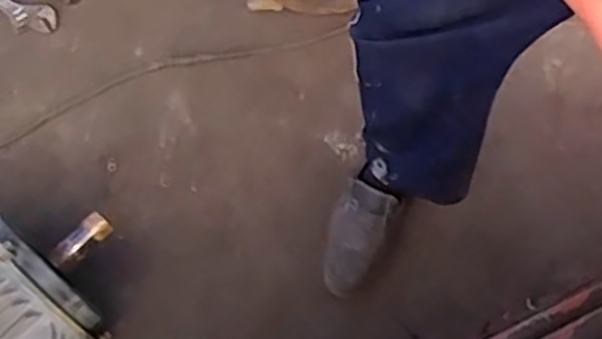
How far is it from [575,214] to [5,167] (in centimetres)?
92.1

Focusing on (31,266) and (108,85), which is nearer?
(31,266)

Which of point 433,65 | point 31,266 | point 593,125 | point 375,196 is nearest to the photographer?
point 433,65

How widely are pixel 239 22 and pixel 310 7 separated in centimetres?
13.1

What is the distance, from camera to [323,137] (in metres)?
1.192

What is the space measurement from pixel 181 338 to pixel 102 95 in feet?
1.405

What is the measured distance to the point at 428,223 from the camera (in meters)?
1.172

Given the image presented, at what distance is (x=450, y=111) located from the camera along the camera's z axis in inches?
33.29

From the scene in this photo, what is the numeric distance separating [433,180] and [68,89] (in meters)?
0.642

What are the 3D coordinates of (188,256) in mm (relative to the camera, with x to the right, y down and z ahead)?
(-170, 130, 1134)

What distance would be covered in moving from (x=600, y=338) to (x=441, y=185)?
1.806 feet

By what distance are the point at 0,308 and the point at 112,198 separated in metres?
0.313

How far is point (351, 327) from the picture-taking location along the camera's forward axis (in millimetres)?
1104

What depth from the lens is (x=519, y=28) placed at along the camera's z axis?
62.8cm

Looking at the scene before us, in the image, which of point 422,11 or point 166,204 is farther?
point 166,204

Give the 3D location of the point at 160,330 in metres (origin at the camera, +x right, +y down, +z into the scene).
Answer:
(-0.200, 0.229, 1.082)

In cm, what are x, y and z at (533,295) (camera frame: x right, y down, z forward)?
(35.4, 19.0, 112.3)

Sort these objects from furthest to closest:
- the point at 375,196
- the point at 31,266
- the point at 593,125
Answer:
the point at 593,125 > the point at 375,196 > the point at 31,266

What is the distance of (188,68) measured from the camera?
1261 mm

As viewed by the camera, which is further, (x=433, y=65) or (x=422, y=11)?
(x=433, y=65)

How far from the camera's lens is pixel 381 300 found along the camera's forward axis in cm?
112.7

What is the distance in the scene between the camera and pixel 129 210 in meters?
1.150

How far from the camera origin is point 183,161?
3.927 feet
